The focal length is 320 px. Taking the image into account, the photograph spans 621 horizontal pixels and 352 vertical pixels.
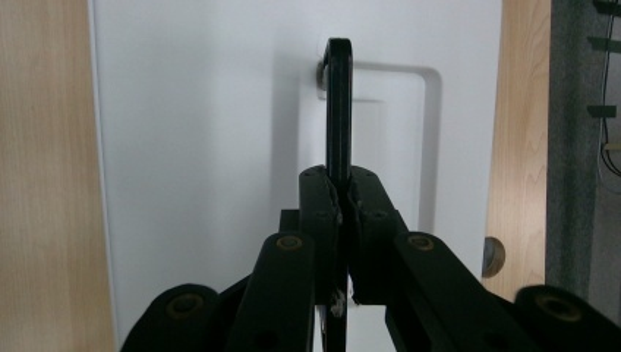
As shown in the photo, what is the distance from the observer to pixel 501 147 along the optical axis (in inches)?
14.45

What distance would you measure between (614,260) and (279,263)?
1717 millimetres

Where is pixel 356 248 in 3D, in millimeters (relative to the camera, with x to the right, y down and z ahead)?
(12, 19, 81)

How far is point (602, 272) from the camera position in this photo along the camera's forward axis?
1.240m

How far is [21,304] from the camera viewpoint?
26.8 centimetres

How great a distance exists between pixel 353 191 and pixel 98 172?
268mm

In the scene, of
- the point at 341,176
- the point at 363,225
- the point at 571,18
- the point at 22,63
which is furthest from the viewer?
the point at 571,18

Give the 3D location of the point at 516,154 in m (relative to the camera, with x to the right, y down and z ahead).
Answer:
(0.243, -0.025, 0.372)

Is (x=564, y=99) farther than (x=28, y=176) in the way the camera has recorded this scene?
Yes

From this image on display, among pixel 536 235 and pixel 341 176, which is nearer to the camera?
pixel 341 176

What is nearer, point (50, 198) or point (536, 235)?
point (50, 198)

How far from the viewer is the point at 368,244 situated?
7.8 cm

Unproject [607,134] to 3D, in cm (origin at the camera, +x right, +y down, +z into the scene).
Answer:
(112.7, -15.7, 120.0)

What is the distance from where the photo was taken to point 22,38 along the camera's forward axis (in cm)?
25.8

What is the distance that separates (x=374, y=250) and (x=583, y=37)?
153.3 cm

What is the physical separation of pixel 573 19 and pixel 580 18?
0.033m

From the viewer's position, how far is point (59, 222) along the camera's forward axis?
27.0cm

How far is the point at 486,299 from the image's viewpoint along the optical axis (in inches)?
2.16

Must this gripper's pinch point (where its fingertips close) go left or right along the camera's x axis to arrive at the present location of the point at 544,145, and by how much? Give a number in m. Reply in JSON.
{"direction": "right", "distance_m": 0.273}

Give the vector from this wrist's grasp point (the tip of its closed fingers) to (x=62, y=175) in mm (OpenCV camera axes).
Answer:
(-220, -7, 156)

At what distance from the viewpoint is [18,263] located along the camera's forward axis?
0.871 ft

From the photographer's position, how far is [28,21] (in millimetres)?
258

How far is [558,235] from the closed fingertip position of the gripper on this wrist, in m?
1.433

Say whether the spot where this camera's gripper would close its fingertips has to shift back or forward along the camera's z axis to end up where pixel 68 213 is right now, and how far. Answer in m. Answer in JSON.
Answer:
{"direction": "forward", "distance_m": 0.159}

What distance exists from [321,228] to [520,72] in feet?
1.309

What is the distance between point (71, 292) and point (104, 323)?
40mm

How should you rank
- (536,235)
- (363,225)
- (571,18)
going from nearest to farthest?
(363,225), (536,235), (571,18)
